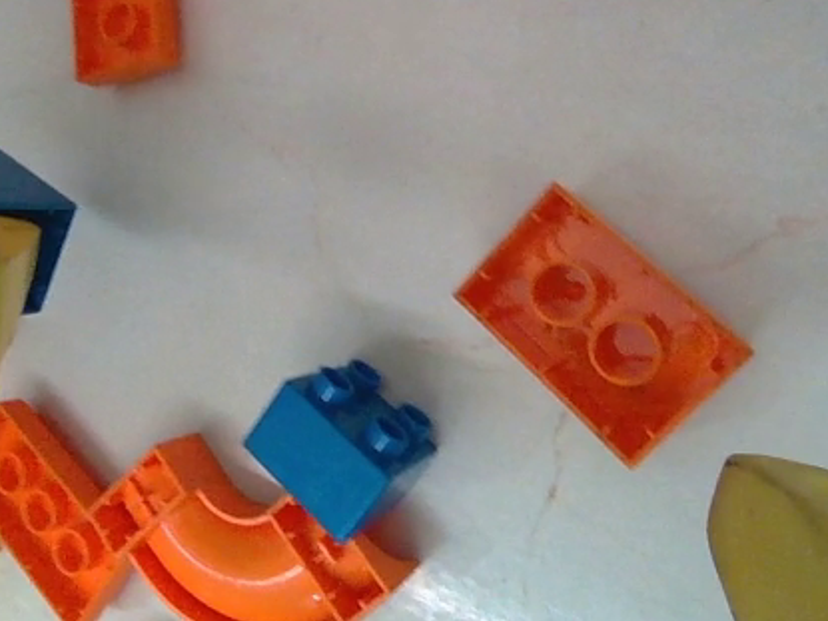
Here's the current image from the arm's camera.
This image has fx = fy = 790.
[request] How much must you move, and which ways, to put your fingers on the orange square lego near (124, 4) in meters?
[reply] 0.059m to the left, 0.022m up, 0.163m forward
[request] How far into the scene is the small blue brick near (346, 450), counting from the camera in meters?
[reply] About 0.165m
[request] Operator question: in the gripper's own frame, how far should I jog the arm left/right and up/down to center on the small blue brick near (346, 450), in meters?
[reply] 0.005m to the right, 0.047m down
